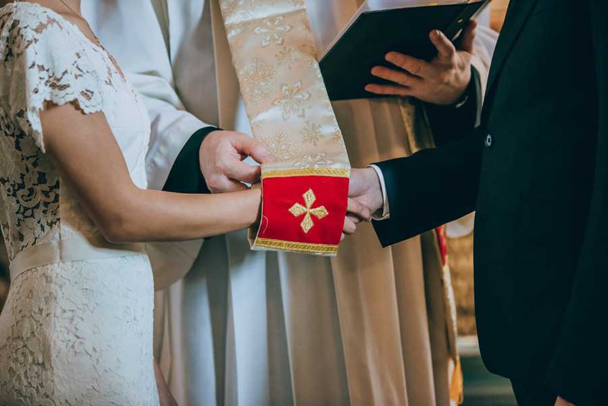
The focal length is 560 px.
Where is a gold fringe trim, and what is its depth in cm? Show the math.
Pixel: (309, 173)
Opposite edges: (261, 174), (350, 171)
Size in the image = √((350 − 261)² + (174 − 171)²) = 89 px
True size ≈ 12.7 cm
Distance = focal length × true size ÷ size in the image = 560 × 12.7 ÷ 89 = 79.9 cm
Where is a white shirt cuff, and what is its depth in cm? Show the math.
Pixel: (384, 196)
Opposite edges: (377, 165), (383, 219)
Size in the image = √((383 − 377)² + (219 − 165)²) = 54 px
True size ≈ 9.0 cm
Distance = focal length × true size ÷ size in the image = 560 × 9.0 ÷ 54 = 93.3 cm
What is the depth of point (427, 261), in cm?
108.1
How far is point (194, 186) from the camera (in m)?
0.92
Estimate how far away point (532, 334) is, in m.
0.71
